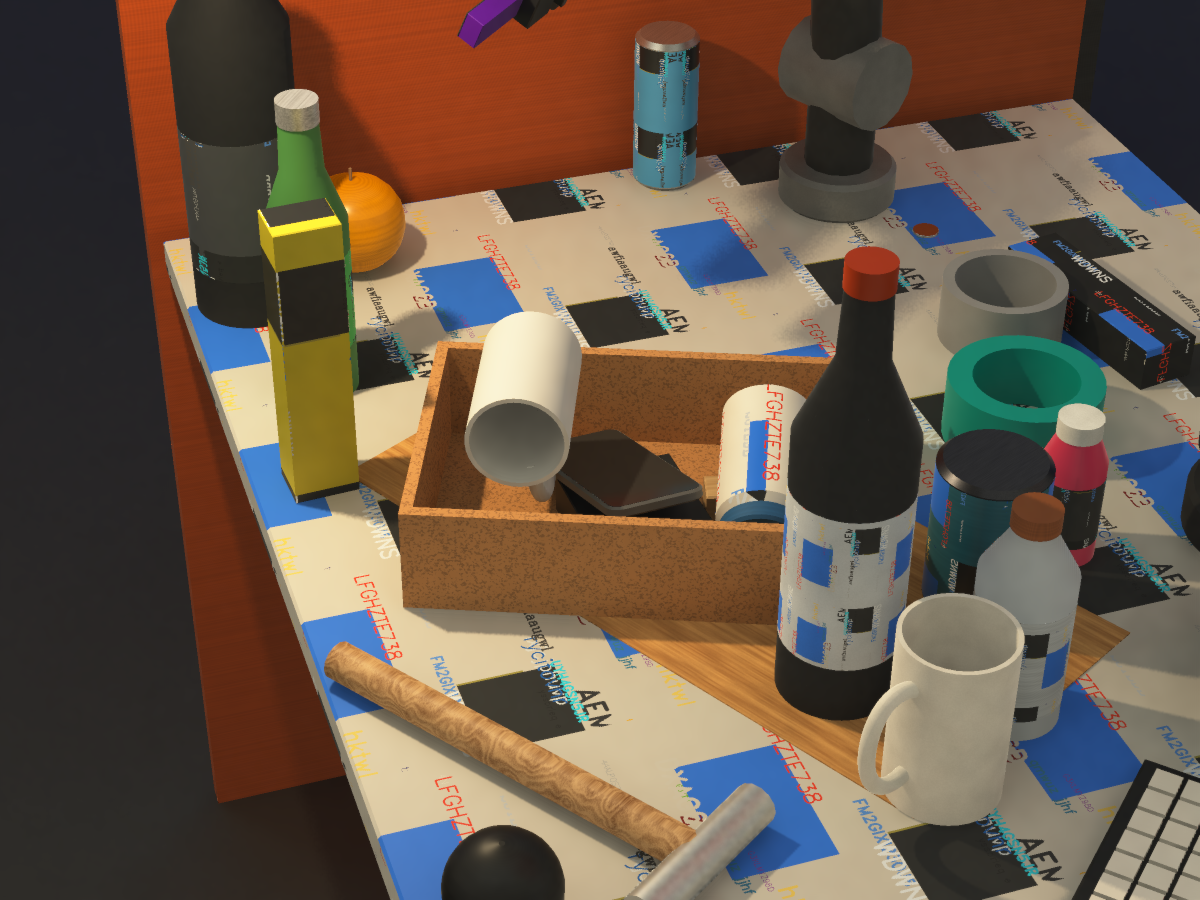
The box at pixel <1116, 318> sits 5.6 feet from the camera.
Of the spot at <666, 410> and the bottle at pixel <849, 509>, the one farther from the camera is the spot at <666, 410>.
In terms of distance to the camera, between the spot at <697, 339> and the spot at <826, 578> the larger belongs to the spot at <697, 339>.
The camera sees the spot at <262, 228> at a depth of 4.8 feet.
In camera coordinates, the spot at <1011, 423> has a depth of 5.2 feet.
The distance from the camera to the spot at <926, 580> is 4.8 feet.
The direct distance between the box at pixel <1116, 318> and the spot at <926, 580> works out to 1.1 feet.
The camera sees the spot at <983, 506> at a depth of 4.6 feet.
